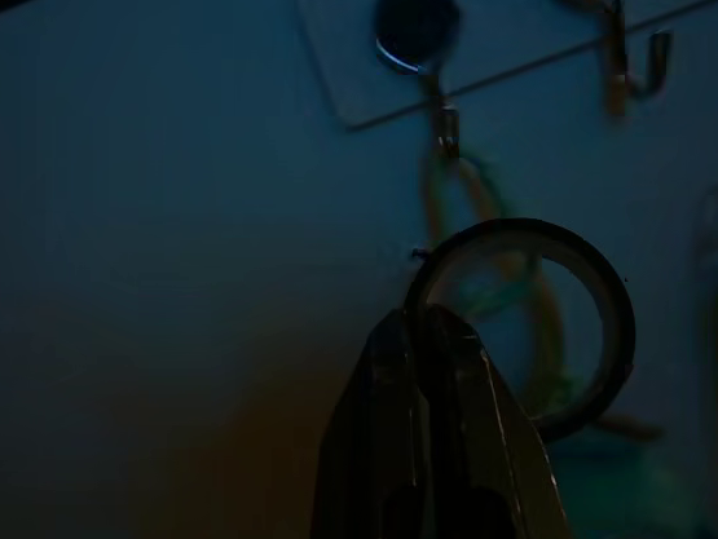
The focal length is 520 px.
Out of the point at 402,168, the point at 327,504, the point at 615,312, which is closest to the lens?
the point at 327,504

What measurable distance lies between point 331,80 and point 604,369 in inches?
3.49

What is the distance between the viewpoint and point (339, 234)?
12.9cm

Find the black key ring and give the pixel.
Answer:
[571,306]

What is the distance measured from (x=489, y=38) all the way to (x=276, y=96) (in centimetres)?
5.3

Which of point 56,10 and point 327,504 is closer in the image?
point 327,504

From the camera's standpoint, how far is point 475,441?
7.0 cm

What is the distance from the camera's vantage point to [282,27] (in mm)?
126

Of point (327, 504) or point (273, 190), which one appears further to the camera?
point (273, 190)

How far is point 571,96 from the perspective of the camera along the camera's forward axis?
12.3 centimetres

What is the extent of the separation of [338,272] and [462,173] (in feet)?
0.13

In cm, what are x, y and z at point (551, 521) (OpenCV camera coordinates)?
(2.3, 3.0, 6.2)

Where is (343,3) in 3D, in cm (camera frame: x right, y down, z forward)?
(-0.4, -6.4, 12.5)

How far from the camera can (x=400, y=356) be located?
0.290 ft

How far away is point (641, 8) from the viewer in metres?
0.12

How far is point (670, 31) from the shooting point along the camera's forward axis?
0.12m

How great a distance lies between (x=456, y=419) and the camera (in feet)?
0.24

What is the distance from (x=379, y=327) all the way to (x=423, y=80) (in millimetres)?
63
